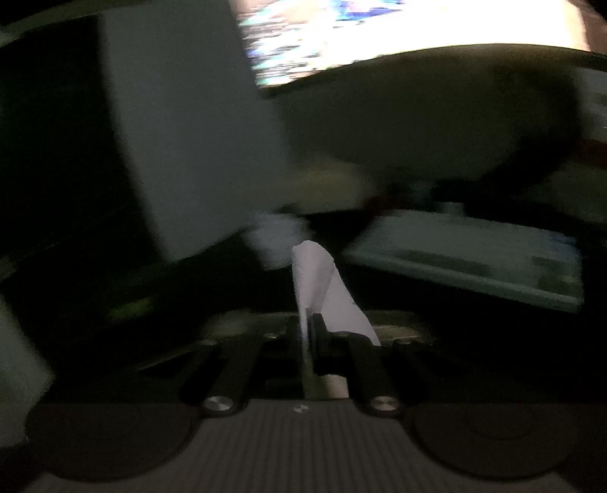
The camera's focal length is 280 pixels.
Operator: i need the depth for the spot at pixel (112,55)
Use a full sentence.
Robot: Seen from the camera, the spot at pixel (112,55) lies at a depth of 29.9 inches.
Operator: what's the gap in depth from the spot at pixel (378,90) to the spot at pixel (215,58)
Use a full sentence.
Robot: From the viewpoint, the spot at pixel (215,58) is farther than the spot at pixel (378,90) by approximately 9.1 inches.
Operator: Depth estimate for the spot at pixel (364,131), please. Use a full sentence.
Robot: The depth of the spot at pixel (364,131) is 23.5 inches.
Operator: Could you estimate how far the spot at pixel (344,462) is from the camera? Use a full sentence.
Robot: The spot at pixel (344,462) is at a depth of 1.6 inches.
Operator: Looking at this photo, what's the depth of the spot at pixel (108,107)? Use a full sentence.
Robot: Measured from the camera, the spot at pixel (108,107) is 34.3 inches away.
